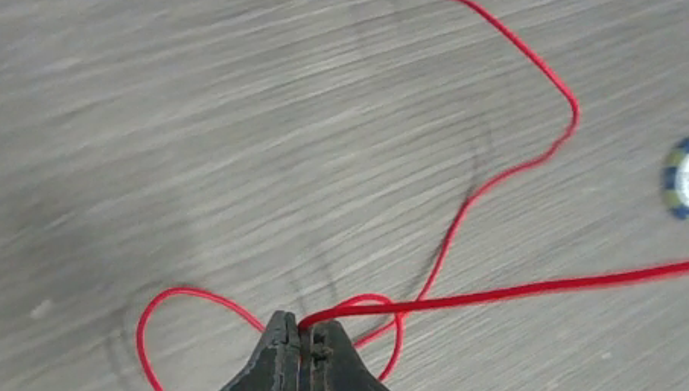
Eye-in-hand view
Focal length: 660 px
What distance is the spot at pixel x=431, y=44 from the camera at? Approx. 24.1 cm
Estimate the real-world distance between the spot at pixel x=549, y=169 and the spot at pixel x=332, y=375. Approx. 19.7 cm
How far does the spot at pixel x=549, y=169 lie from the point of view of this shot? Approx. 27.4 cm
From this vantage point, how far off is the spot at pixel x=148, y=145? Approx. 19.5 cm
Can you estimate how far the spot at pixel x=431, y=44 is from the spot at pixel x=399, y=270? Approx. 8.2 cm
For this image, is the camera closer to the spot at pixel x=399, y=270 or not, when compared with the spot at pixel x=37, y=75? No
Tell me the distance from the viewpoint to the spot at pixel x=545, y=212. Approx. 27.4 cm
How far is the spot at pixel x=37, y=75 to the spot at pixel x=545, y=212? Approx. 19.6 cm
